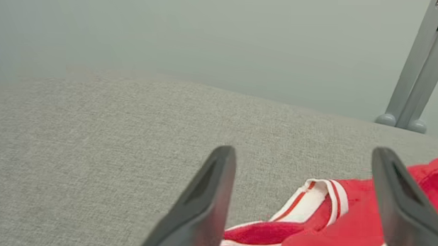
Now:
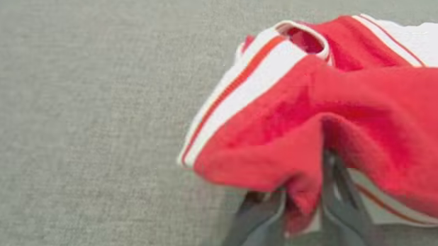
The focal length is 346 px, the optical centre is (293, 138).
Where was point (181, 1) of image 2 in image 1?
[246, 144]
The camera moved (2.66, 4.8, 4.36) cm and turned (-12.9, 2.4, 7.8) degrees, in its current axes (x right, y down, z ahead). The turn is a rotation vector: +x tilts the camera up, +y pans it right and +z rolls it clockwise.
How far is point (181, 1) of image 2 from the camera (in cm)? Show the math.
In image 1: (246, 144)
Lens distortion: small
Corrected for the turn = (246, 144) rotated by (12.9, -2.4, -7.8) degrees = (226, 73)
Disparity in y = 73 - 1 = 72 px
Pixels from centre = 73 - 138 = -65 px
Depth = (focal length × move down - pixels from centre × move ahead) / disparity = (346 × 4.8 - (-65) × 4.36) / 72 = (1660.8 - (-283.4)) / 72 = 1944.2 / 72 = 27.0 cm
